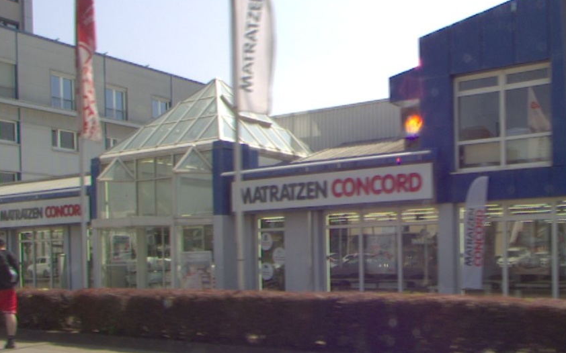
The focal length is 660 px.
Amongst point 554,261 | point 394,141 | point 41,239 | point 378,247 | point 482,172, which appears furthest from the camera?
point 41,239

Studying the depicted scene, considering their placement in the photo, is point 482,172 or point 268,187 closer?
point 482,172

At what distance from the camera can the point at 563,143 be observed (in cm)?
1399

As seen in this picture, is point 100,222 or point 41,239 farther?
point 41,239

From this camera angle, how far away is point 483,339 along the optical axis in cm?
756

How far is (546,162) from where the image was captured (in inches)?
569

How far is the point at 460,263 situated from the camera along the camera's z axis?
1561 cm

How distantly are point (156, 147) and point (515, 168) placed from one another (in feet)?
37.2

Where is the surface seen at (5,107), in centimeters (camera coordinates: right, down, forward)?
(-1540, -356, 4035)

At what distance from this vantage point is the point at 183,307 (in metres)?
10.5

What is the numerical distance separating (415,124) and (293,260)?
4.97m

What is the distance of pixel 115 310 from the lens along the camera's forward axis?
1144cm

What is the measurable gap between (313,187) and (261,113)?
24.8 feet

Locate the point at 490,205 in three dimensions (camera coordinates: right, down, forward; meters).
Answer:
(4.94, 0.63, 15.29)

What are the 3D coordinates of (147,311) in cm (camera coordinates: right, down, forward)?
(-219, 212, 1099)

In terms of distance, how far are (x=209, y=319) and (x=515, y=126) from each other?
39.2 ft

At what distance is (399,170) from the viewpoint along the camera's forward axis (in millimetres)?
16061

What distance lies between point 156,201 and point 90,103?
8.32 metres

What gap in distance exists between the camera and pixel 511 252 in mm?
18082

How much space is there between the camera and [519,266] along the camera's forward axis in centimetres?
1493

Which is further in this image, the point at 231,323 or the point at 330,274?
the point at 330,274

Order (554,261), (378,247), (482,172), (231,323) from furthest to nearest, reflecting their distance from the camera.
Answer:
(378,247), (482,172), (554,261), (231,323)

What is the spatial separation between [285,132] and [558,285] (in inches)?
477
